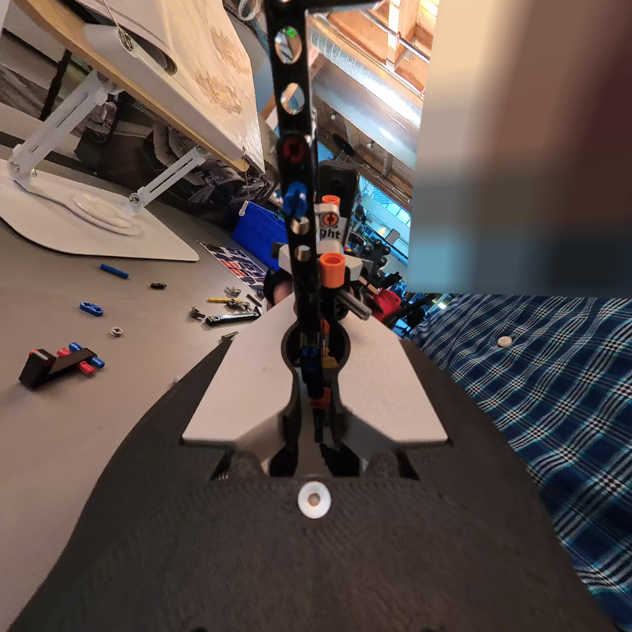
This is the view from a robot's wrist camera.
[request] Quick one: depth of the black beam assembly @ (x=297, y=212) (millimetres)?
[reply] 73mm
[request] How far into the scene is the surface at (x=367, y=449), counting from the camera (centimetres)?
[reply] 7cm
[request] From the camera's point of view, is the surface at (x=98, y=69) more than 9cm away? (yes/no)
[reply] Yes
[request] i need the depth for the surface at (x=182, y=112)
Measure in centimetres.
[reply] 28cm
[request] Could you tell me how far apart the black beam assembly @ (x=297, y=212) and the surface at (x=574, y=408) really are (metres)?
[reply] 0.20m
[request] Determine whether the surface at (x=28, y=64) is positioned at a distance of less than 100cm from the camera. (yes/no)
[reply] No
